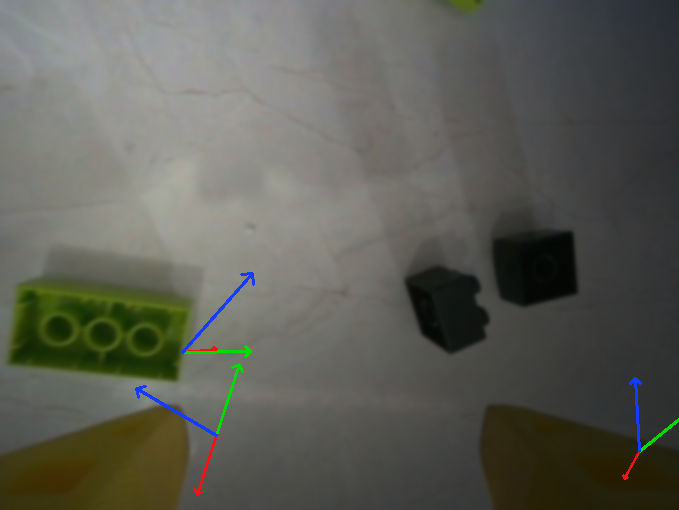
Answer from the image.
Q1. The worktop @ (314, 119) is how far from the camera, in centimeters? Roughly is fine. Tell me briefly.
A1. 21 cm, roughly.

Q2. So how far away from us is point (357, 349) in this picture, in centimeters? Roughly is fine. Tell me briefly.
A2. It's about 22 cm away.

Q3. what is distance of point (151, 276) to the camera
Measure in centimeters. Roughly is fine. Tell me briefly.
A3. About 20 cm.

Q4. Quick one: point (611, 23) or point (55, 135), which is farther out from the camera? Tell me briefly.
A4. Point (611, 23), it's more distant.

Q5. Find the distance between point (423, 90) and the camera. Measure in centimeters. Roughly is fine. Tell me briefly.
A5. 22 cm from the camera.

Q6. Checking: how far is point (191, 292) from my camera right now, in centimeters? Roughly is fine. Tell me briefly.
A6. I'd say 20 cm.

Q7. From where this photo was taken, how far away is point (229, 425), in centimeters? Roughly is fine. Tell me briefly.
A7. Approximately 21 cm.

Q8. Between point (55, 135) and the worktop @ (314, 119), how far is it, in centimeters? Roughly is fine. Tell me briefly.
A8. Around 11 cm.

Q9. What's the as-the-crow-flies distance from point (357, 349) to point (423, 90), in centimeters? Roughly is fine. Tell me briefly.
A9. It's about 13 cm.

